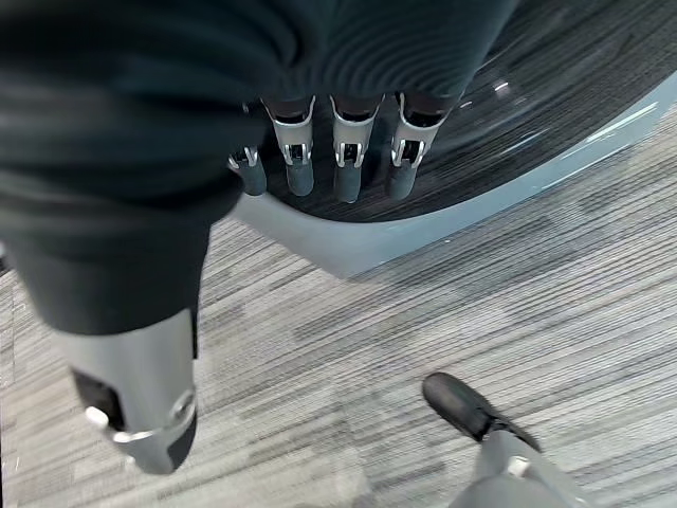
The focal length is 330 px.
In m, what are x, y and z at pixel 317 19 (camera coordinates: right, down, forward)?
(-0.001, -0.046, 0.062)

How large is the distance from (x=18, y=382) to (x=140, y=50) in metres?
1.392

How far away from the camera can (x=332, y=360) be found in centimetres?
68.5

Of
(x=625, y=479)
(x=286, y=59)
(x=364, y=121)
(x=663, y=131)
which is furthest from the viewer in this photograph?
(x=663, y=131)

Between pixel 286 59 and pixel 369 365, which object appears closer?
pixel 286 59

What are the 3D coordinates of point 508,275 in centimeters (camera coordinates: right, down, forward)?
(33.3, 1.0, 60.1)

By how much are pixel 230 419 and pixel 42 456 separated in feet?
2.029

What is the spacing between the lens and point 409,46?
0.074 metres

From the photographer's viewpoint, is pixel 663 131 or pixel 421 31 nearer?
pixel 421 31

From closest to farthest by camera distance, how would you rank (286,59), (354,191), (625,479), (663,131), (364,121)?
(286,59) → (364,121) → (354,191) → (625,479) → (663,131)

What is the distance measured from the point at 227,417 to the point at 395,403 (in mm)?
370

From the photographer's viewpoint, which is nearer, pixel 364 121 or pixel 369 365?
pixel 364 121

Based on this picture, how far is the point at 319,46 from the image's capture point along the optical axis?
0.067m

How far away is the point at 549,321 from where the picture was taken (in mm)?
565

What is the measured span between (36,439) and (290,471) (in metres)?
0.793

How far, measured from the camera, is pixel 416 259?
666 millimetres

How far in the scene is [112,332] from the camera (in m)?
0.064

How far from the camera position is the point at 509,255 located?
1.993 ft

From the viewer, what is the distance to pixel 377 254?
60.0 cm

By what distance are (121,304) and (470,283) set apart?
63.9 centimetres

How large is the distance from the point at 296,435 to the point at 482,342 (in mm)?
402

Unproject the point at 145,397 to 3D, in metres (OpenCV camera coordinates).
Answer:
(-0.038, 0.027, 0.073)

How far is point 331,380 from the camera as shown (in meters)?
0.676
